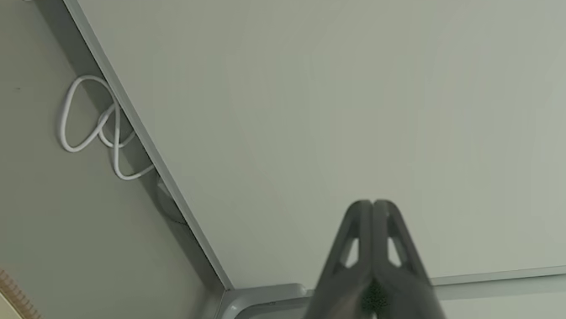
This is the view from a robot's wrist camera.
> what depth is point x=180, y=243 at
Its depth is about 95.5 cm.
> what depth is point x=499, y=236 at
Its depth is about 73.2 cm.
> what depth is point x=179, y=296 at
Its depth is about 92.6 cm.
